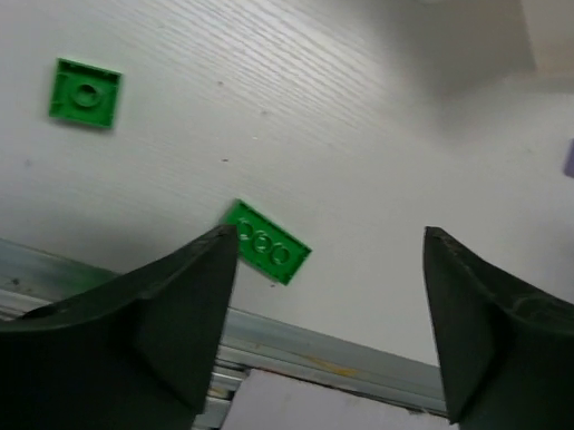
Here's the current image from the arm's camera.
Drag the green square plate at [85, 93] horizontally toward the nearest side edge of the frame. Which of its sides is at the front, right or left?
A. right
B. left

B.

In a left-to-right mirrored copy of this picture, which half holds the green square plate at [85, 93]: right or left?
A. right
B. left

A.

